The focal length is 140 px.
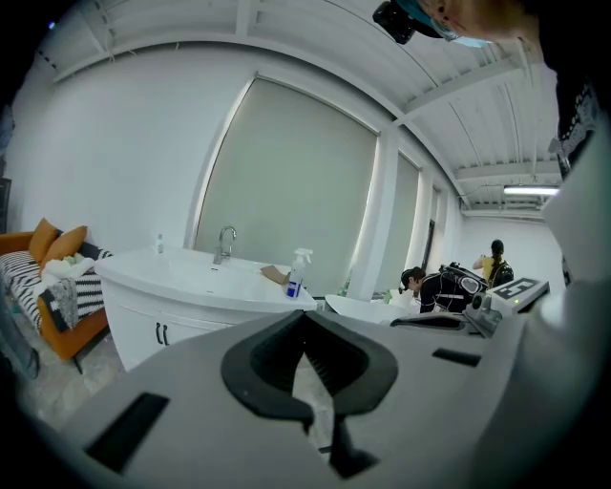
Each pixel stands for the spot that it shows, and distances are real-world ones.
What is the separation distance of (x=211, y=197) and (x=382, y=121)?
2.187m

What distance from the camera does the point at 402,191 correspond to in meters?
1.891

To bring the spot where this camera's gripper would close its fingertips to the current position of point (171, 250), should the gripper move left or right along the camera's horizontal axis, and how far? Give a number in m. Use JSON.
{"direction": "left", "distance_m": 0.874}

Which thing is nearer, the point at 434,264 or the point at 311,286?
the point at 311,286

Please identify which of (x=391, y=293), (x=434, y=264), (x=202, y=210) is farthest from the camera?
(x=434, y=264)

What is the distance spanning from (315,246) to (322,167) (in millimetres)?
806

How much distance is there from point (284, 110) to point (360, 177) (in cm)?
110.1

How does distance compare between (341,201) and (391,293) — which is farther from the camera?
(391,293)

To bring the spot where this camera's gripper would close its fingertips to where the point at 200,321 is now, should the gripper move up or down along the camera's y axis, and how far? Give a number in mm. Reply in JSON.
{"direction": "down", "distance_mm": 292}

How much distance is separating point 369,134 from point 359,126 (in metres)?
0.195

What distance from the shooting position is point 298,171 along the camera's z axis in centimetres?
126.2

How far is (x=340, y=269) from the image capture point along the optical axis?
157.4 cm

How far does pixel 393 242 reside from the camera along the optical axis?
187.8 centimetres

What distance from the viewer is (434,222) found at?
242.7 cm

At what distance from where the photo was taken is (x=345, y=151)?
1.441 m

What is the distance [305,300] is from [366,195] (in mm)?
1486

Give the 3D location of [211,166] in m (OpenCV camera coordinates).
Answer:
(-0.722, -0.573, 0.955)

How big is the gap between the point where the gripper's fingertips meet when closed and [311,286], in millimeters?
1410

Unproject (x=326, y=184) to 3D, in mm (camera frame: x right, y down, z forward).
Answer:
(238, -547, 1390)

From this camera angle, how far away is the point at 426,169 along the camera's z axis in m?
1.994

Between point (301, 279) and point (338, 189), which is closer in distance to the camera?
point (301, 279)

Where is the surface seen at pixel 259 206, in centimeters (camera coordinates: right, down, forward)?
(-36.5, -26.9, 116.4)

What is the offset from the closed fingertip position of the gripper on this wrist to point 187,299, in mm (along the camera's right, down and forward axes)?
(-436, 174, 315)

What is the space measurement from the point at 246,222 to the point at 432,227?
11.549 ft

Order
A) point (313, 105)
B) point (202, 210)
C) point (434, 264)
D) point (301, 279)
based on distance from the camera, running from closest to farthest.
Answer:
1. point (301, 279)
2. point (202, 210)
3. point (313, 105)
4. point (434, 264)

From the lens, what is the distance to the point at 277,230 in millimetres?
1250

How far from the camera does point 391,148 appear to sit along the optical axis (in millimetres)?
1506
